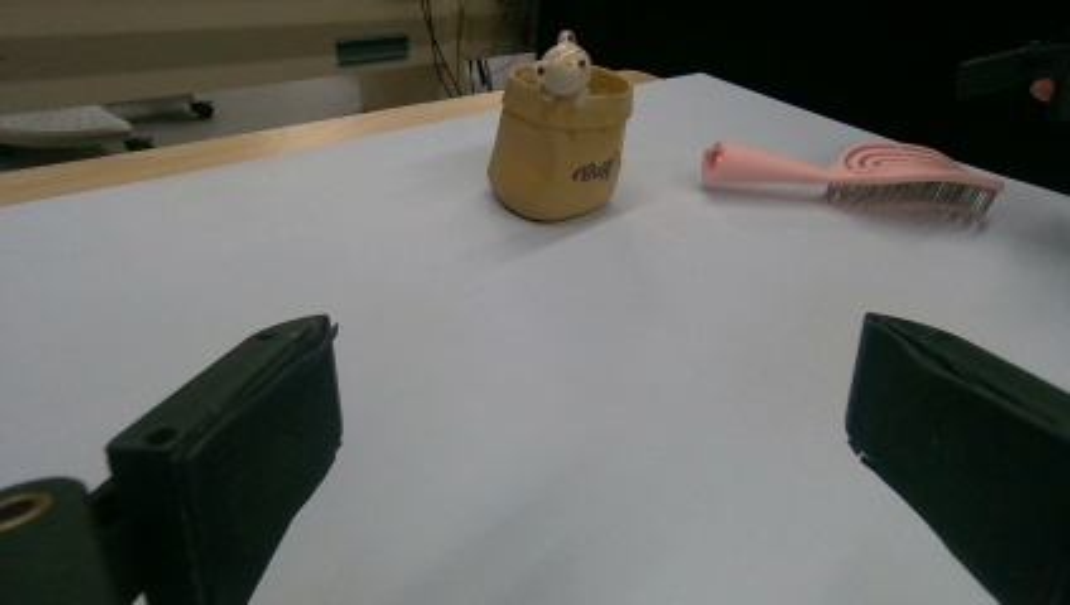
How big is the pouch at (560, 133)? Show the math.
True size ≈ 9.8 cm
Edges: (543, 220), (579, 47)
Size in pixels = √((579 - 543)² + (220 - 47)²) = 177 px
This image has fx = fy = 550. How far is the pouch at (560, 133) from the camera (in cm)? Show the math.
Distance from the camera = focal length × true size / size in pixels = 550 × 9.8 / 177 = 30.5 cm
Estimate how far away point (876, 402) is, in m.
0.082
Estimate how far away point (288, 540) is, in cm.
16.7
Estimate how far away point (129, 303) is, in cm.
24.4
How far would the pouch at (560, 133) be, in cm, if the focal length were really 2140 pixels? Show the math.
Distance from the camera = focal length × true size / size in pixels = 2140 × 9.8 / 177 = 118.5 cm
